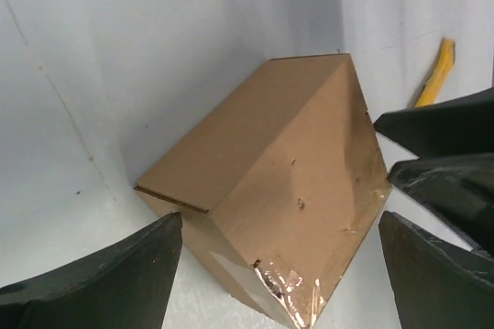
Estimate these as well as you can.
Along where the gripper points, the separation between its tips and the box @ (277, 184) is 1.2 centimeters.
